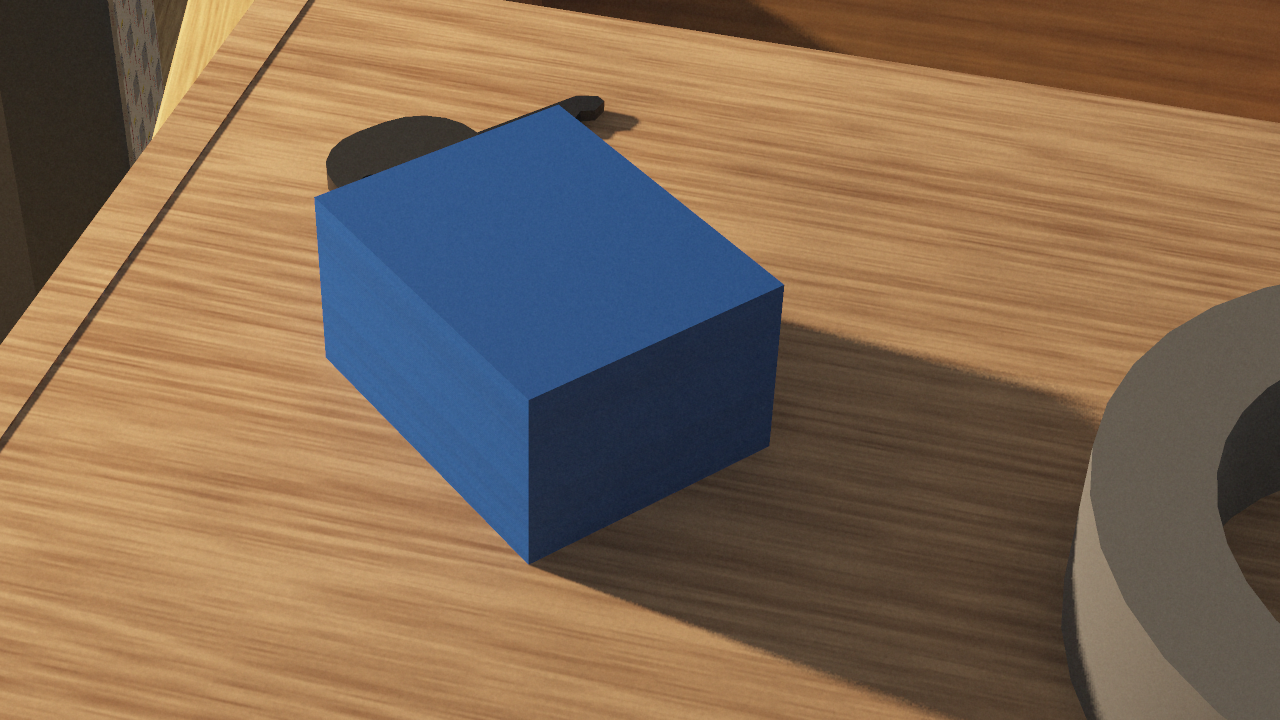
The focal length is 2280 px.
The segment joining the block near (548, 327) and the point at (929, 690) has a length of 6.8 cm.
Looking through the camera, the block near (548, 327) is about 30.0 cm away.
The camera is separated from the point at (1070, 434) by 33.2 cm.
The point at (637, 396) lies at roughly 30.2 cm from the camera.
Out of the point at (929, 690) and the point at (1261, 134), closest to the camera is the point at (929, 690).
